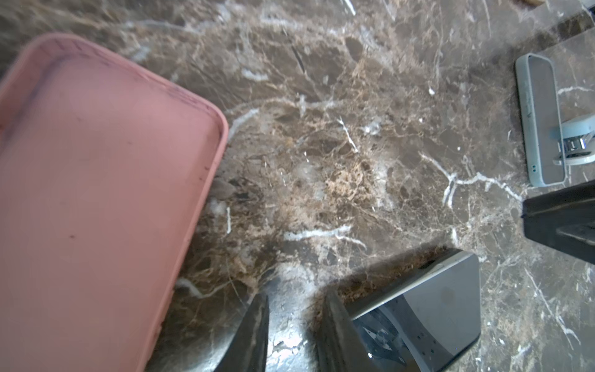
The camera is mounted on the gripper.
Compute the norm of the vector from the surface at (382, 105) to the empty pink phone case at (96, 193). Use centimetres. No need to be exact.
18
How far is the surface at (172, 183) from the surface at (536, 346) (centimetres)? No need to be exact.
39
Taking 5.9 centimeters as the threshold, is the empty pink phone case at (96, 193) beyond it from the camera?
Yep
Tell me how far into the scene the surface at (382, 105) sits, measured from the camera. Use centimetres. No need to be exact.
16
When you look at this picture and think about how far things are from the camera, which would you say is nearer, the surface at (536, 346) or the surface at (73, 121)?
surface at (73, 121)
